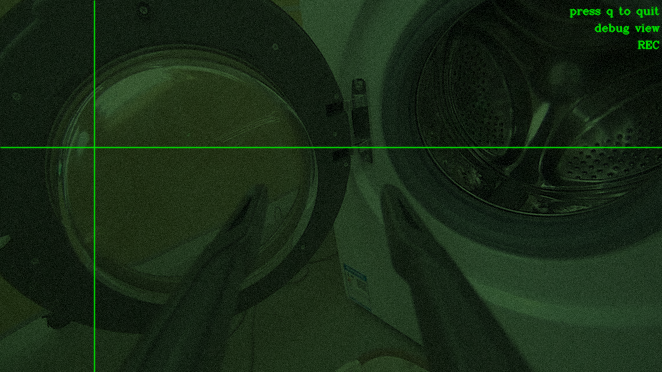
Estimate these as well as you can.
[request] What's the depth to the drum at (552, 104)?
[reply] 596mm
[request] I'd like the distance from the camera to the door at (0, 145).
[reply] 244mm
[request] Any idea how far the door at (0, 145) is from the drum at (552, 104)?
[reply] 869mm
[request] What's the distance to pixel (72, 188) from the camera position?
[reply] 284mm
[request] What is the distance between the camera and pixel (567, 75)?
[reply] 564mm
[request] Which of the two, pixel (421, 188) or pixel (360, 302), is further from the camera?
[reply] pixel (360, 302)
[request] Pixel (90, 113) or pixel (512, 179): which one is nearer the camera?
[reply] pixel (90, 113)
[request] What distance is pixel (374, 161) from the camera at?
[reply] 494mm
